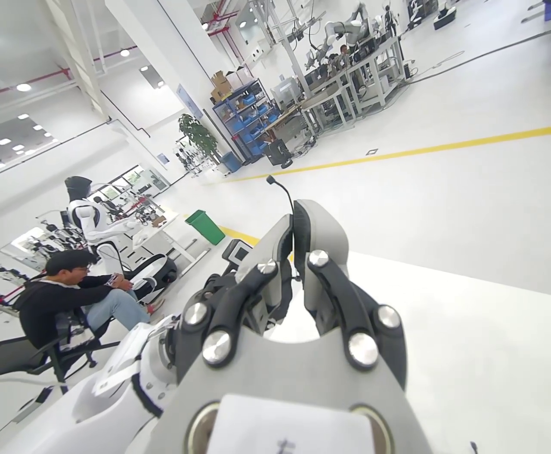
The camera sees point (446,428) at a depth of 24.8 centimetres.
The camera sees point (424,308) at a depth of 35.9 centimetres.
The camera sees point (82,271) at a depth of 150.7 centimetres.
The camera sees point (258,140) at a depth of 504.2 centimetres.
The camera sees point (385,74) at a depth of 346.4 centimetres.
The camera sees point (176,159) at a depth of 636.4 centimetres.
